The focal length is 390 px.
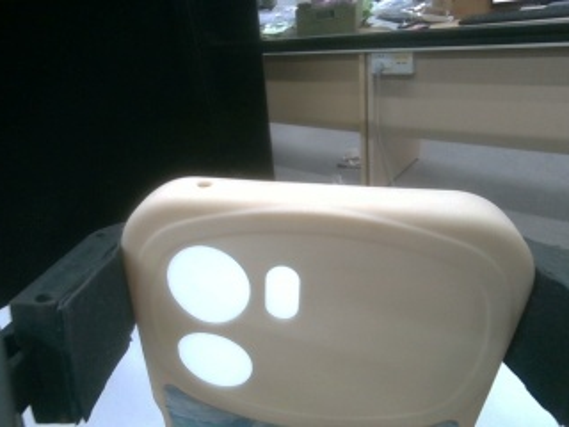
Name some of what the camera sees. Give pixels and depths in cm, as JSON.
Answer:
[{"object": "cream phone case", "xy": [326, 301], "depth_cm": 7.9}]

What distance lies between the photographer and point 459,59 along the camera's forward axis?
1444 millimetres

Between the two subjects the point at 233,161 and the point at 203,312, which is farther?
the point at 233,161

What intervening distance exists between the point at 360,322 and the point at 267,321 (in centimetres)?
1.9

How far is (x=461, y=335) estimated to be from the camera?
7.8cm

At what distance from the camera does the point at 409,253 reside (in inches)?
2.87

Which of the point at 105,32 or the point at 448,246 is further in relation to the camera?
the point at 105,32

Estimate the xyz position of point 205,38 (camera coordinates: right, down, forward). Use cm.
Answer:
(-29.1, -64.2, 140.1)

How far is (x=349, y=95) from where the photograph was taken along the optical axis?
175.8 cm

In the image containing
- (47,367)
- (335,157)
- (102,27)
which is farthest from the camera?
(335,157)

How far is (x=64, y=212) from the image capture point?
96.8 cm

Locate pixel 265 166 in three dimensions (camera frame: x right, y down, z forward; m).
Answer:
(-0.077, -0.189, 1.550)

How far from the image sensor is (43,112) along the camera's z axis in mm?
895

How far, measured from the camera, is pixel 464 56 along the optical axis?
142.8 cm

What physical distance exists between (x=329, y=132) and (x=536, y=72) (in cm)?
154.8

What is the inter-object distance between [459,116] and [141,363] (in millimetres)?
1533

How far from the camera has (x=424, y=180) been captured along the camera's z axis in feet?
6.639

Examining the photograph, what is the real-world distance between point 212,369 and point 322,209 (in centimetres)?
4.7
